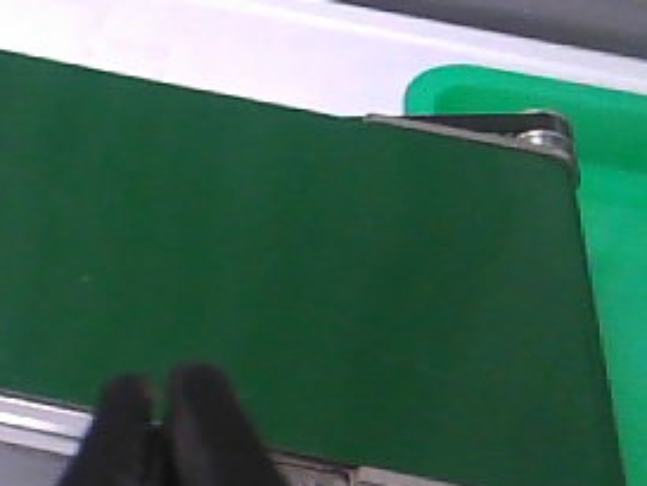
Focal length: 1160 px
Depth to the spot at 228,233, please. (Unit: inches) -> 14.6
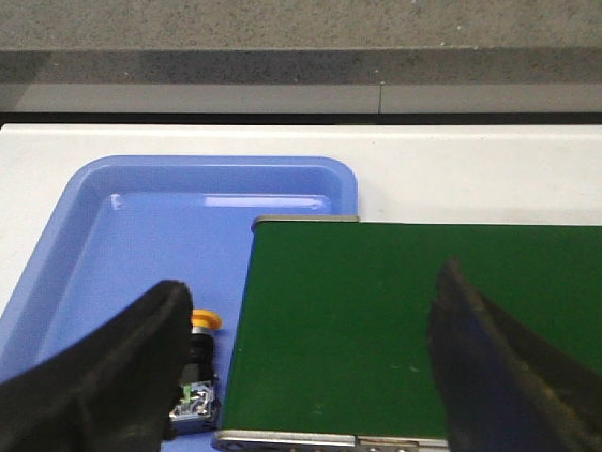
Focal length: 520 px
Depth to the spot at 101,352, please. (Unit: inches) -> 3.3
